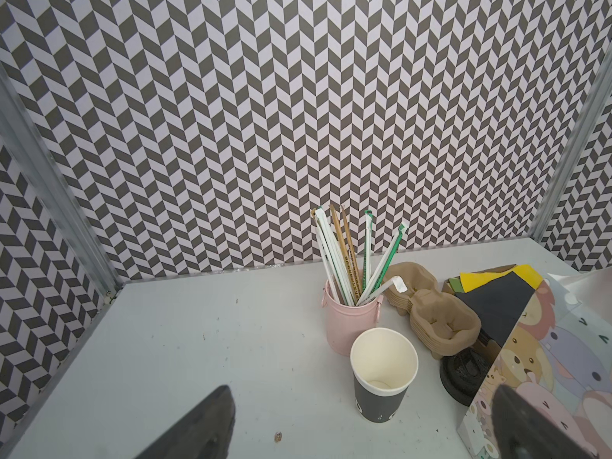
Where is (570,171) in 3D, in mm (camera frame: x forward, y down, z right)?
(649, -170, 786)

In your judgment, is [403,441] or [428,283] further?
[428,283]

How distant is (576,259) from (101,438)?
1133 mm

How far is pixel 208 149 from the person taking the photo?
586mm

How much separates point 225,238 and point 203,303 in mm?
153

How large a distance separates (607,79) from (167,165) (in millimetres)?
1061

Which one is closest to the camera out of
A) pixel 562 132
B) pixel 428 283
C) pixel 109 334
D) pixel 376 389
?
pixel 376 389

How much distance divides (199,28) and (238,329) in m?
0.49

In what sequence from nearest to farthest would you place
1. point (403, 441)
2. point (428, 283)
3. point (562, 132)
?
point (403, 441)
point (428, 283)
point (562, 132)

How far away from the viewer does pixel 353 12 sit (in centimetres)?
49.6

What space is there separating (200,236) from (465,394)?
620mm

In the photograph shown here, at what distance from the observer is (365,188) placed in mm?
640

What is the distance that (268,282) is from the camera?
2.060ft

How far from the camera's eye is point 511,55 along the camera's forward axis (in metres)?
0.53

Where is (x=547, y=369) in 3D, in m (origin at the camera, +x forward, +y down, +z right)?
(0.183, 0.115, 0.212)

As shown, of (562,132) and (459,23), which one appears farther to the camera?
(562,132)

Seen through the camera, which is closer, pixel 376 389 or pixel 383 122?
pixel 376 389

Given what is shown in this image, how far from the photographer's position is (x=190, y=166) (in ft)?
1.97

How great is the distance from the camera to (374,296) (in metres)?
0.39

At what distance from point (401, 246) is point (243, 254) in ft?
1.42

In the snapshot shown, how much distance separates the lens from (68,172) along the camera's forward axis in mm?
592

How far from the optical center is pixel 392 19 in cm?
50.2

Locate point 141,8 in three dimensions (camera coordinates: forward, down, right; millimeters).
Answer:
(492, -317, -245)
